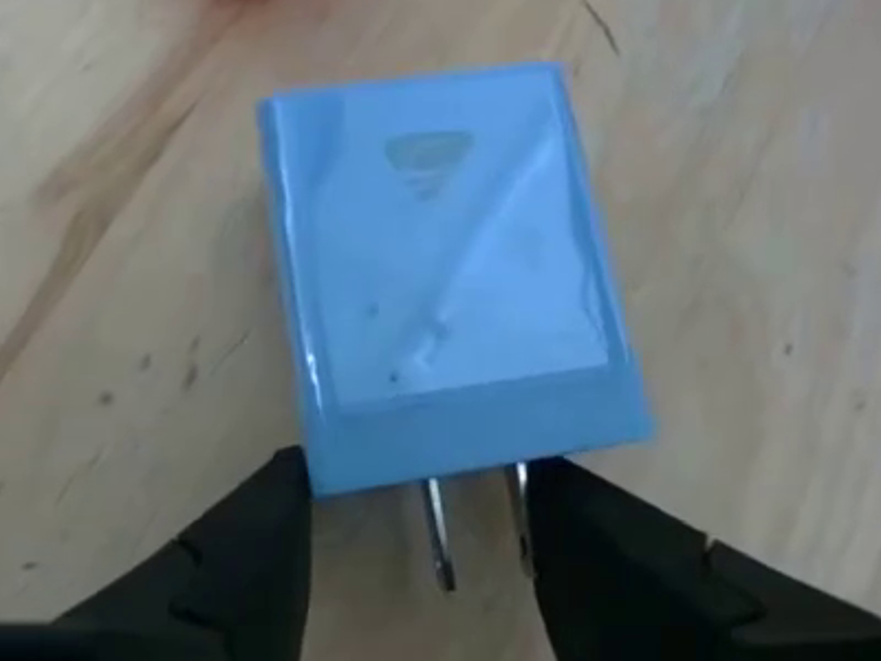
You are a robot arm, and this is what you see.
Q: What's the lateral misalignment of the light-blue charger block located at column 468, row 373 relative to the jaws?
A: 0.4 centimeters to the right
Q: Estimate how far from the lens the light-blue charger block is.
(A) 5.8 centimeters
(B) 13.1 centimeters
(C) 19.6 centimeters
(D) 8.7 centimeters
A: D
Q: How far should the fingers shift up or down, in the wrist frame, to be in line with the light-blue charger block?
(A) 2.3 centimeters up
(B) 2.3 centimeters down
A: A
